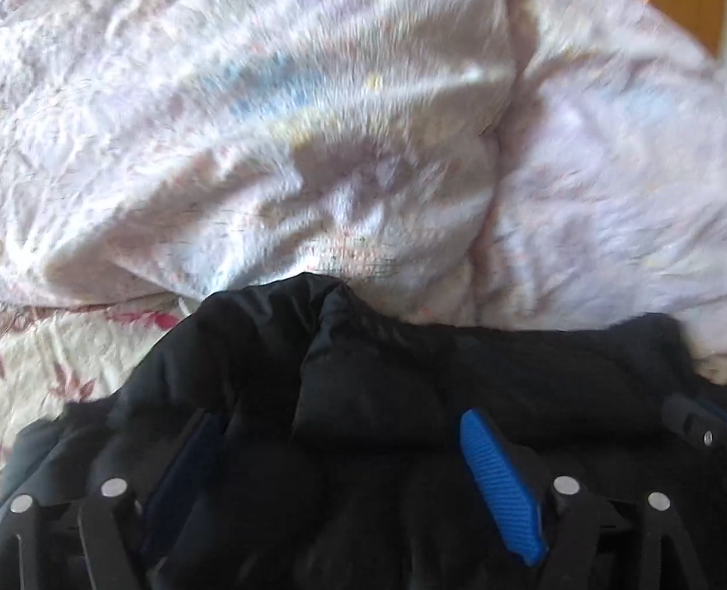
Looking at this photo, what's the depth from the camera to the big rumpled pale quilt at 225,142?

16 cm

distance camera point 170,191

17 cm

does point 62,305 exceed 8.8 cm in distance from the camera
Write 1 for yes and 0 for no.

1

